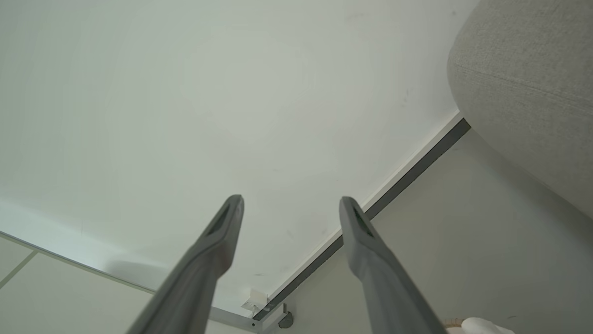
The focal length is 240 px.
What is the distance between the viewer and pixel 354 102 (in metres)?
0.632

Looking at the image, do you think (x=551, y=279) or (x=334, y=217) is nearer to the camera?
(x=551, y=279)

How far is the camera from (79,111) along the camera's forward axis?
24.74 inches

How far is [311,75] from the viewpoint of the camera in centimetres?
60.1

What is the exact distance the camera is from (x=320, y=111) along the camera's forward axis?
2.114 ft

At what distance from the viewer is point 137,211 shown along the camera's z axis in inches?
31.62

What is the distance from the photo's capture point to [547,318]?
1.132ft

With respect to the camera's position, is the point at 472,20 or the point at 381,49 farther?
the point at 381,49

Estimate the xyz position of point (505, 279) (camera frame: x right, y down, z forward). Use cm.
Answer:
(39.4, 20.9, 42.4)

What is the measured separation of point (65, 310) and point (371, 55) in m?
1.100

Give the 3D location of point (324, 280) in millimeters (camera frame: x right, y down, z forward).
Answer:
(103, 429, 882)

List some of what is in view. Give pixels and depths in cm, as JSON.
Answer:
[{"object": "seat", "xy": [538, 79], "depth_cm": 22.3}]

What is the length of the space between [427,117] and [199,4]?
60.4cm

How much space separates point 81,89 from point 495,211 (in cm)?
101.9

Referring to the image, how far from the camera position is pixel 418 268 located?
1.937ft

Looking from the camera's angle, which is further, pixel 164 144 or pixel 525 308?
pixel 164 144

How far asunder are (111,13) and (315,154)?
22.43 inches

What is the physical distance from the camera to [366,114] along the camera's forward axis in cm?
64.8
